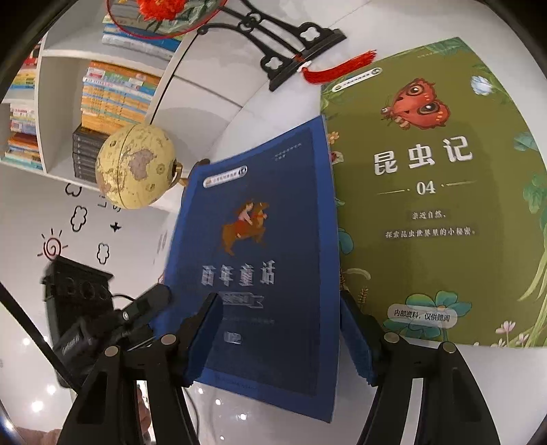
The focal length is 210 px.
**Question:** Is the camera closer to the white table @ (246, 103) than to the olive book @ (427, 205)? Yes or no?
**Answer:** No

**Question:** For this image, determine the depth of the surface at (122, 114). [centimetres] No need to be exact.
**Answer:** About 36cm from the camera.

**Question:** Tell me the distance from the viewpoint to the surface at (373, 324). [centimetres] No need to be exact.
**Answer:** I'd estimate 8cm.

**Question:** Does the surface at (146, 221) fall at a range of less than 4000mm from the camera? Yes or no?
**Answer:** Yes

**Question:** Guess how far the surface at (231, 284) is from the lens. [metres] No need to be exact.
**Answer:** It's roughly 0.15m from the lens.

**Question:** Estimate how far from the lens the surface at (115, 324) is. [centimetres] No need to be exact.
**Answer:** Looks like 10cm.

